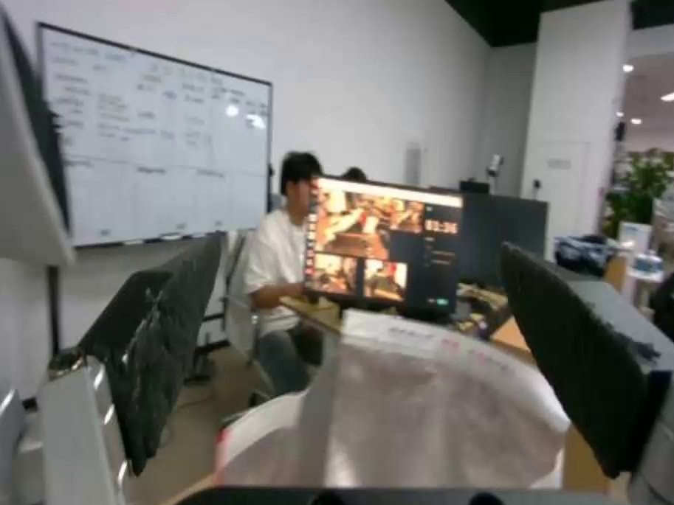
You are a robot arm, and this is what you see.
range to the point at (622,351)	77 millimetres
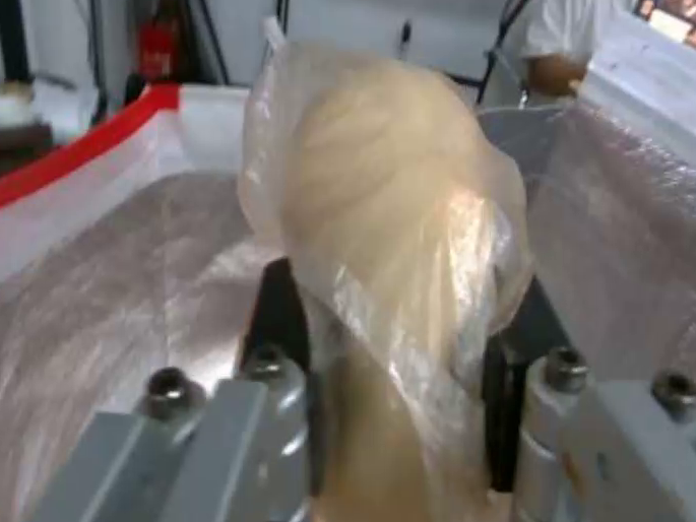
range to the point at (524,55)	1630 millimetres
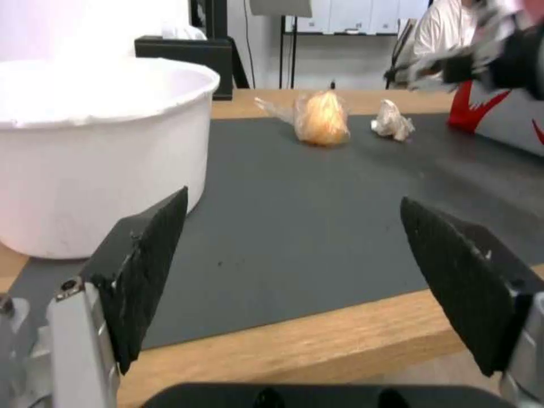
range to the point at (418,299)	206 millimetres
